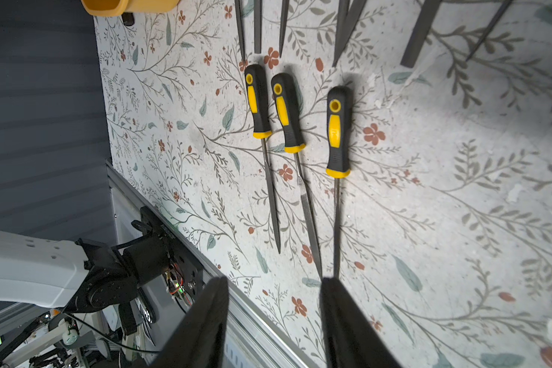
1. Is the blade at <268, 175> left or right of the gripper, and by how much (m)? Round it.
Close to 0.01 m to the left.
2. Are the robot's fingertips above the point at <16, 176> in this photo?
No.
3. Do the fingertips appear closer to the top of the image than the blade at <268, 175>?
No.
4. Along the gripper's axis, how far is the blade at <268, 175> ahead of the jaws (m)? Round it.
Approx. 0.14 m.
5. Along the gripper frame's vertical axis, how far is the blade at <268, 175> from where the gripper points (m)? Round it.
It's 0.04 m down.
